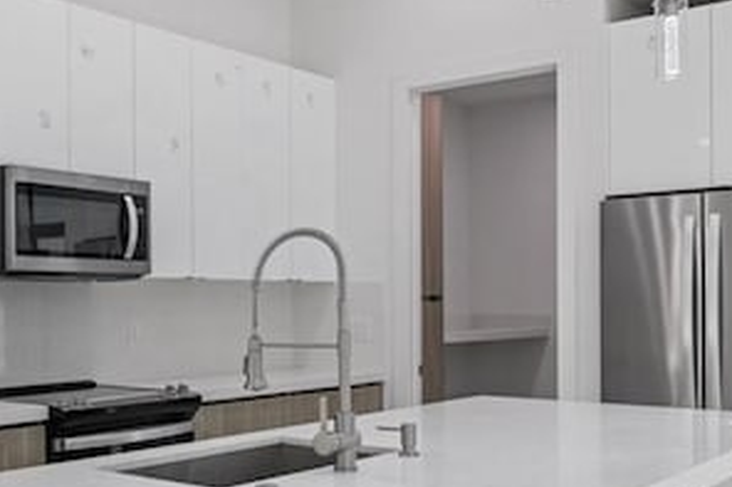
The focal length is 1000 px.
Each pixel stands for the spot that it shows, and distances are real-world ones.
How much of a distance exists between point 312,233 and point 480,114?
5.77 meters

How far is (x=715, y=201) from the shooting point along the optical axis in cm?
434

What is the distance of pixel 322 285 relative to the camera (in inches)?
228

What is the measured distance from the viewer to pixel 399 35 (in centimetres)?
551

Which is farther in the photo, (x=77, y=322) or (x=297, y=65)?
(x=297, y=65)

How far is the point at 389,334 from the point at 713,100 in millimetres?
1964

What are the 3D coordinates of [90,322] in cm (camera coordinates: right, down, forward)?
(-125, 36, 444)

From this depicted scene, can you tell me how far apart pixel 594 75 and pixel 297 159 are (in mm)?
1533

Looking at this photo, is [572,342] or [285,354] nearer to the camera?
[572,342]

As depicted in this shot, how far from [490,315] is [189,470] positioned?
18.9 ft

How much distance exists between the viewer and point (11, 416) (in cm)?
331

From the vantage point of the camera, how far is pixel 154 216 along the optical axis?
4.45 meters

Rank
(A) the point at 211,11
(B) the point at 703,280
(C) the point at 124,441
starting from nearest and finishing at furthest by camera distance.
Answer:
(C) the point at 124,441, (B) the point at 703,280, (A) the point at 211,11

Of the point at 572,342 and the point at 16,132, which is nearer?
the point at 16,132

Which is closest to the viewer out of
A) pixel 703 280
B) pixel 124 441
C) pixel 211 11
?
pixel 124 441

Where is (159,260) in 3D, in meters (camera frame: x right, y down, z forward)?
(-0.93, 0.08, 4.48)

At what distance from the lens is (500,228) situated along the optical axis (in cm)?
783

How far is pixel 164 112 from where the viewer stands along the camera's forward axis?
4.52 m

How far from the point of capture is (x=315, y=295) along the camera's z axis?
582 centimetres

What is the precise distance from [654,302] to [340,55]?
2280 mm

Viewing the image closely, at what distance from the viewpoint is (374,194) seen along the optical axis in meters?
5.59

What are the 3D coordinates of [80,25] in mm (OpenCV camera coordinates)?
(-1180, -900, 4102)

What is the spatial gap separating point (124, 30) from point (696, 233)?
8.32 ft
